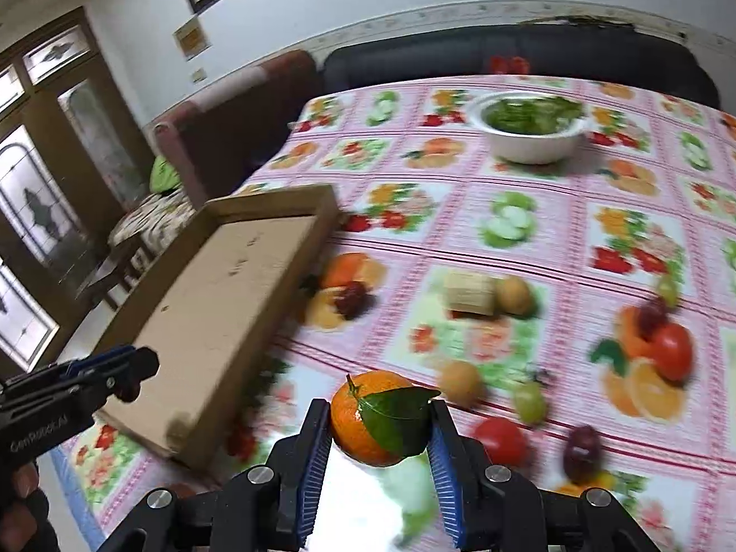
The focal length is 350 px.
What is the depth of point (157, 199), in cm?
208.4
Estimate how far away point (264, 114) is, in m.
1.367
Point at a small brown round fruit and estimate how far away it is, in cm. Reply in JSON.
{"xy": [514, 294], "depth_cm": 21.4}
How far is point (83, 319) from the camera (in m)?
2.260
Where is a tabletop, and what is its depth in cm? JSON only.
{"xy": [563, 247], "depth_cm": 25.1}
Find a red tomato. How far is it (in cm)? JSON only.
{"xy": [671, 351], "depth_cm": 14.9}
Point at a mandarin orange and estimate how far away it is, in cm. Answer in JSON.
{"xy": [367, 425], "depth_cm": 10.1}
